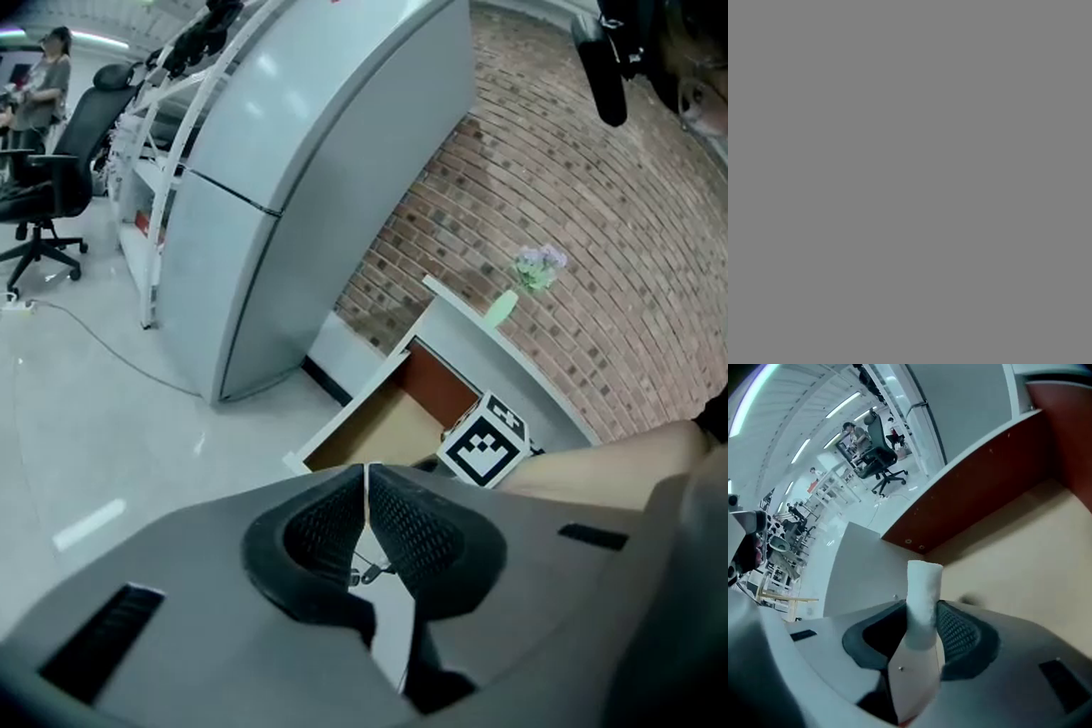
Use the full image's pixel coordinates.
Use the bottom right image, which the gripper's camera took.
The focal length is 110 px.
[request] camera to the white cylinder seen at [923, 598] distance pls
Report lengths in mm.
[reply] roughly 94 millimeters
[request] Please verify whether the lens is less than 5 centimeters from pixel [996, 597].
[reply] no
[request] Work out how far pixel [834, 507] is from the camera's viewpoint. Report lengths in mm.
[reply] roughly 2758 millimeters
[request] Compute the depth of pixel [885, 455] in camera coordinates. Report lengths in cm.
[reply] roughly 121.1 centimeters
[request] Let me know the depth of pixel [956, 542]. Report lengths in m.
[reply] roughly 0.185 meters
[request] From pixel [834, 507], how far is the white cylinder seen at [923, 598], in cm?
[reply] roughly 366.4 centimeters
